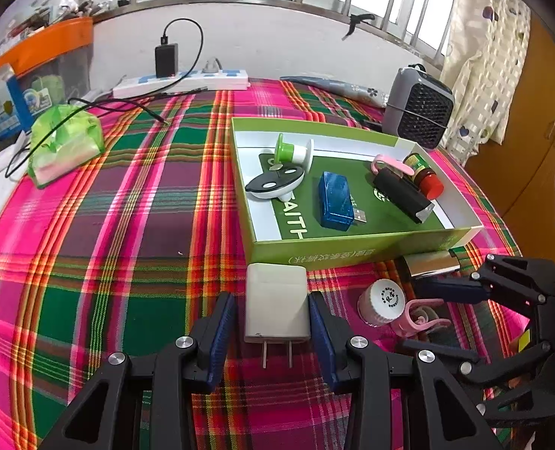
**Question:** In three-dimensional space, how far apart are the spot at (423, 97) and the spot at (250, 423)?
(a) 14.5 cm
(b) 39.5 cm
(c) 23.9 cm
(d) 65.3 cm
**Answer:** b

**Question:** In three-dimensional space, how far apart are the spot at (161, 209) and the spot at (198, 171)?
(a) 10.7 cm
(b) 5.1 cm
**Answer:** b

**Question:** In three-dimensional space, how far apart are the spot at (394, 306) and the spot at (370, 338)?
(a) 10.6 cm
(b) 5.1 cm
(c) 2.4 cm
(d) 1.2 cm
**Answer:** c

